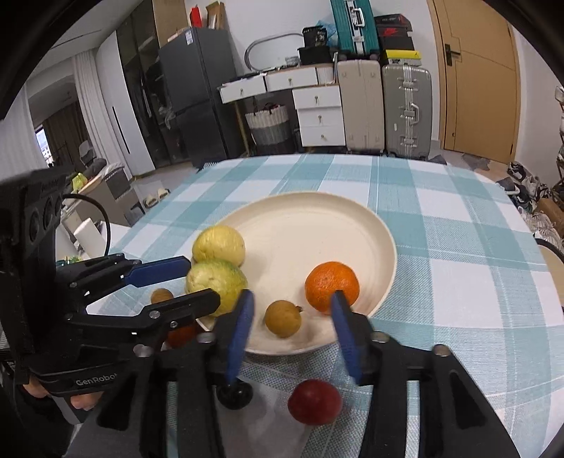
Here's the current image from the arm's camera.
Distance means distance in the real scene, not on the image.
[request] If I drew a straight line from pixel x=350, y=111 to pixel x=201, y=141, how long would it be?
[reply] 155.6 centimetres
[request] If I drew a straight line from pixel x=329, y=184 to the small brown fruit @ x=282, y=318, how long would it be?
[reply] 27.2 centimetres
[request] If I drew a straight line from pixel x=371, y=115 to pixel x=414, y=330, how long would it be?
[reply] 173.3 centimetres
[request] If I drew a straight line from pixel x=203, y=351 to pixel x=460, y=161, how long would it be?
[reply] 235.5 centimetres
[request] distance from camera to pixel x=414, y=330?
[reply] 15.3 centimetres
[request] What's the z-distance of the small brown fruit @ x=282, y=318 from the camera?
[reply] 16.0 centimetres
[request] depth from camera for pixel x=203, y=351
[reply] 6.9 centimetres
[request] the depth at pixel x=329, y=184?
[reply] 36.6 centimetres
